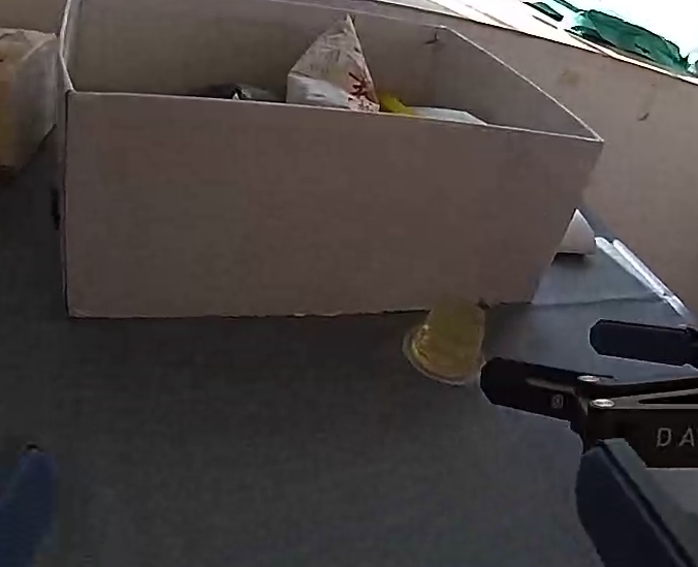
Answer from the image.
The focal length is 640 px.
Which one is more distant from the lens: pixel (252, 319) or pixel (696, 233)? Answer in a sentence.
Of pixel (252, 319) and pixel (696, 233), the more remote from the camera is pixel (696, 233).
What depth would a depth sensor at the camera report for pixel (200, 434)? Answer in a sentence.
The estimated depth of pixel (200, 434) from the camera is 26.3 centimeters.
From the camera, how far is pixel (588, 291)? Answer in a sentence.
Pixel (588, 291) has a depth from the camera of 43.9 centimeters.
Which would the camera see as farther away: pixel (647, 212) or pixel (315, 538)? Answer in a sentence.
Ranking pixel (647, 212) and pixel (315, 538) by depth, the farther comes out as pixel (647, 212).
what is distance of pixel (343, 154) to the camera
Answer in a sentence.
In camera coordinates, pixel (343, 154) has a depth of 28.6 centimeters.
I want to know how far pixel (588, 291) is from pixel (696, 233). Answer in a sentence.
As the crow flies, pixel (588, 291) to pixel (696, 233) is 55.3 centimeters.
